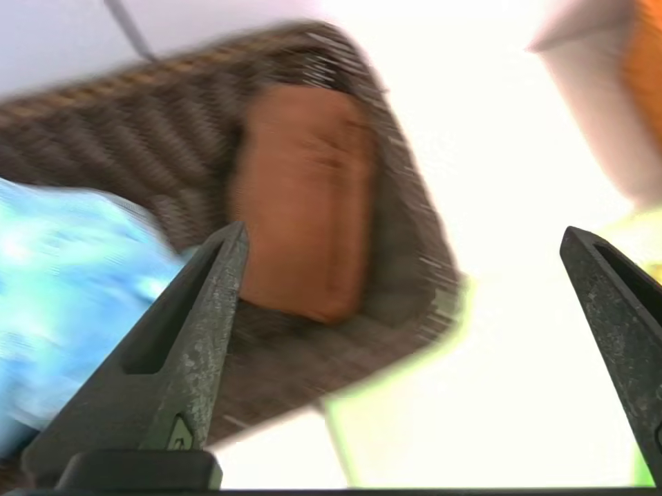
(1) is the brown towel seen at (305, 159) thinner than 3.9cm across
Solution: no
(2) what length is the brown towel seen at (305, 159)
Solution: around 12.5cm
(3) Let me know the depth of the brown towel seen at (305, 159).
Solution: around 24.1cm
